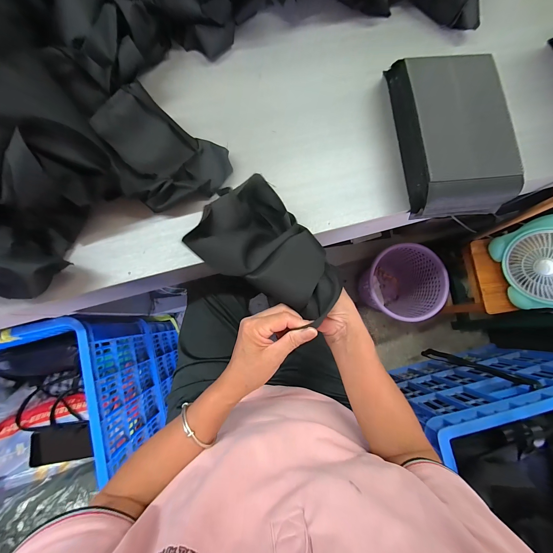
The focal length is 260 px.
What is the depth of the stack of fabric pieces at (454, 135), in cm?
44.2
